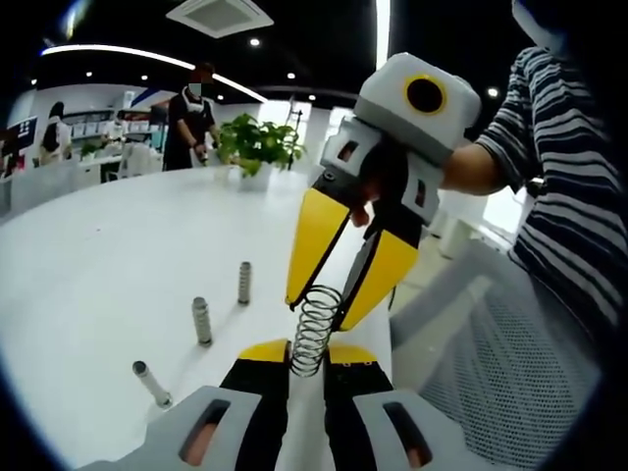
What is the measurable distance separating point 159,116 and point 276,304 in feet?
13.119

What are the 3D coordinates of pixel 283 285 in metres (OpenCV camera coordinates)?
(-0.040, 0.061, 0.297)

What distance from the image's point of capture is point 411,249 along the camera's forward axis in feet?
0.285

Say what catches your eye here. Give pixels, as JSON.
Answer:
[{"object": "spring", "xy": [312, 335]}]

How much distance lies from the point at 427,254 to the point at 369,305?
3.572 m

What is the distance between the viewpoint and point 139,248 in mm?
276

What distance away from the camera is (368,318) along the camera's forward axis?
266 mm

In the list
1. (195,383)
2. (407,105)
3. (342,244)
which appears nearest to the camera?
(407,105)

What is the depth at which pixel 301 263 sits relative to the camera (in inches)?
3.05

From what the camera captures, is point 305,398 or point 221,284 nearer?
point 305,398

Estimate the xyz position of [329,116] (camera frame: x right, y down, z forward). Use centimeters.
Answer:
(42.8, -291.0, 413.9)

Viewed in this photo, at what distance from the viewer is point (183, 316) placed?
0.192 meters

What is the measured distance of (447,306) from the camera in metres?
0.219

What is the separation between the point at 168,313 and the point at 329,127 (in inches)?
192.87

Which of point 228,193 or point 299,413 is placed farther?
point 228,193

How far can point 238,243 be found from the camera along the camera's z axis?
1.248ft

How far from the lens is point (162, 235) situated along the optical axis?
336 mm

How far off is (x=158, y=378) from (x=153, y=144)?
13.345 ft
